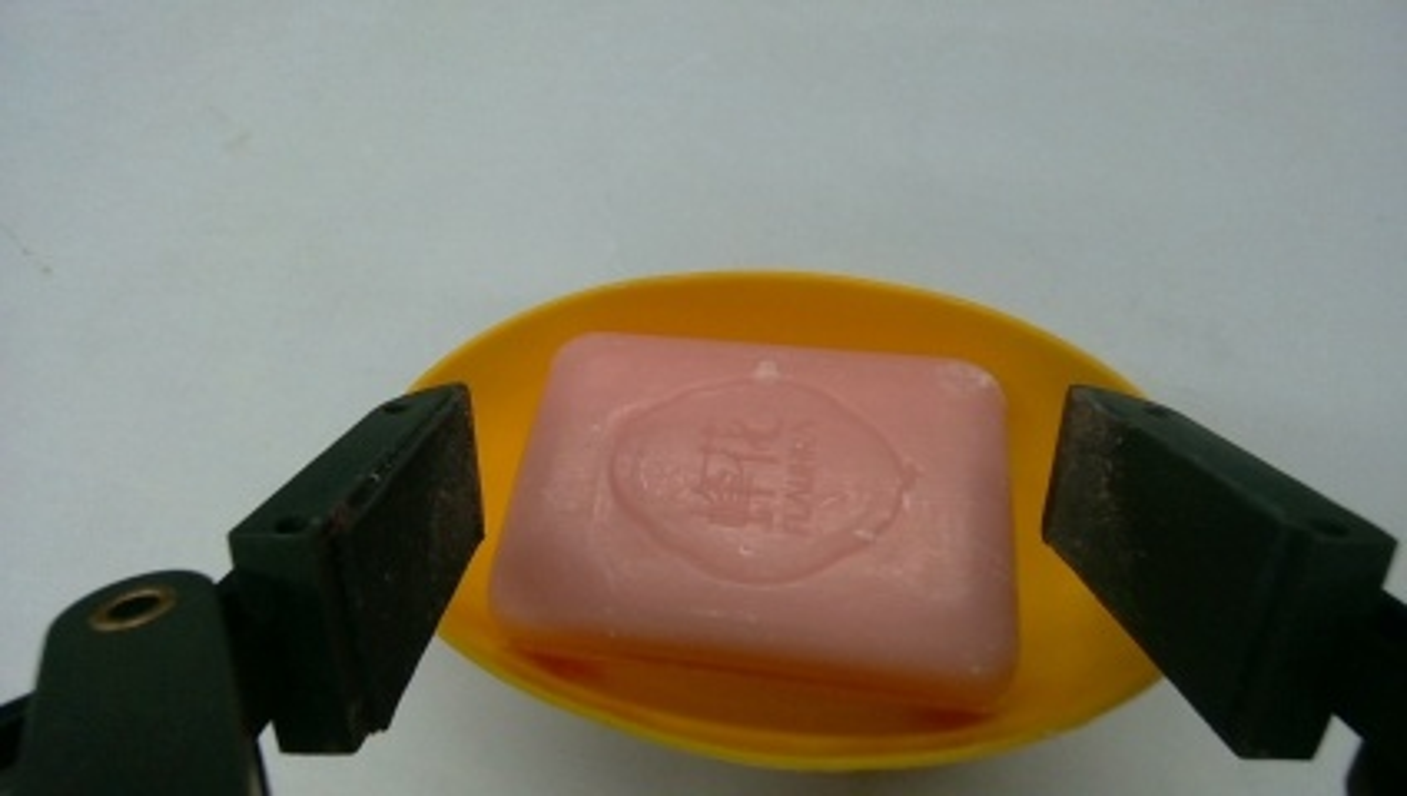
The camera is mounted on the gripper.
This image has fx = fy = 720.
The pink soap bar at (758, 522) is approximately 4.9 centimetres in width.
